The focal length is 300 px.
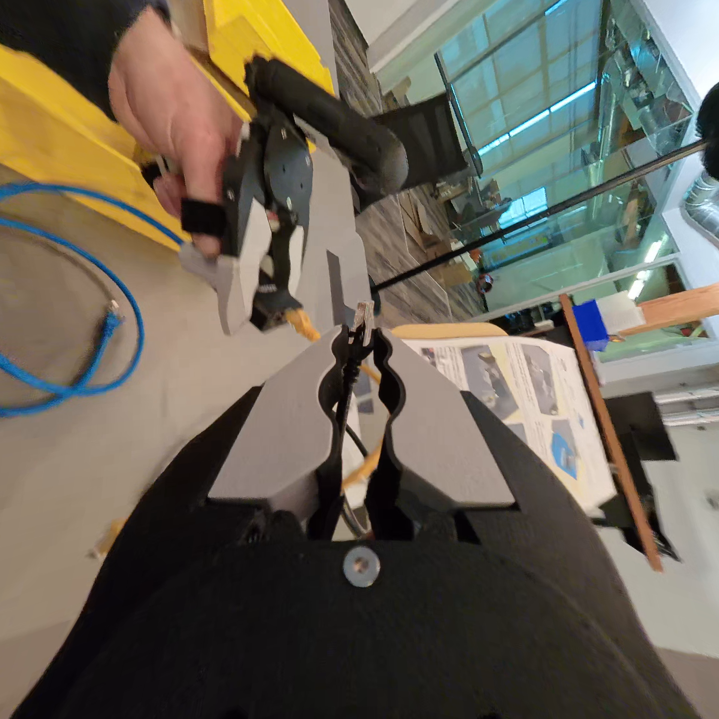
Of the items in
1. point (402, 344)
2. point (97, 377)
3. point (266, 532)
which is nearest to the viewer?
point (266, 532)

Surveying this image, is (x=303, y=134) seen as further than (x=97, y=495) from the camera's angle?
No

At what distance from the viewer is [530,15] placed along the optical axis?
158.91 inches

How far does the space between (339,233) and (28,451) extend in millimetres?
716

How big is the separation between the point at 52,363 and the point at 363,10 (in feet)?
18.579

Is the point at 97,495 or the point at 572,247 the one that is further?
the point at 572,247

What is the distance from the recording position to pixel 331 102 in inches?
7.44

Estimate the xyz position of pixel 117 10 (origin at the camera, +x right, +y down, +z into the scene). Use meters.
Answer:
(-0.141, -0.204, 0.176)

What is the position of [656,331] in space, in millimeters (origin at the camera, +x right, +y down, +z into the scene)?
(3105, -292, 3156)

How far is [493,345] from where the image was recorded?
50.9 centimetres

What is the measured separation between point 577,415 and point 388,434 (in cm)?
61.9

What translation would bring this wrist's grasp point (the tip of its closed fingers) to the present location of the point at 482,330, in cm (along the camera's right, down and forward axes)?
(21.0, -3.5, 36.6)

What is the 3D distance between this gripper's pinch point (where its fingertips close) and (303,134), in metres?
0.174

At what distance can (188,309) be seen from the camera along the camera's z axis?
391 millimetres

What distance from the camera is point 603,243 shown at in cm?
448.7

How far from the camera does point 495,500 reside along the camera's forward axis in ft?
0.209

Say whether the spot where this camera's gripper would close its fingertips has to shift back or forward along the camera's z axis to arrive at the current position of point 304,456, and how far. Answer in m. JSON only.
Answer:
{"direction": "back", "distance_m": 0.080}

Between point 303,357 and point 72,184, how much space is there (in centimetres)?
36.3

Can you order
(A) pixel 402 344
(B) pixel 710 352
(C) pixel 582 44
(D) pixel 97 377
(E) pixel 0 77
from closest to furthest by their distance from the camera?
1. (A) pixel 402 344
2. (E) pixel 0 77
3. (D) pixel 97 377
4. (B) pixel 710 352
5. (C) pixel 582 44

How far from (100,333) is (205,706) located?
370mm

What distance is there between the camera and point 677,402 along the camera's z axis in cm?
330.4

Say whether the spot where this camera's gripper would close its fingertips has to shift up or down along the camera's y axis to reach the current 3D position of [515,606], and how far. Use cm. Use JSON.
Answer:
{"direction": "down", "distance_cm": 5.2}

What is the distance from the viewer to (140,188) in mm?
298

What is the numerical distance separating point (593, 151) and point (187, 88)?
6.598m

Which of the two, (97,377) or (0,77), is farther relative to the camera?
(97,377)

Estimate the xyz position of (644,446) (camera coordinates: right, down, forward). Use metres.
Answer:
(1.337, 0.406, 1.414)

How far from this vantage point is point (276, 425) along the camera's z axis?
0.266 feet
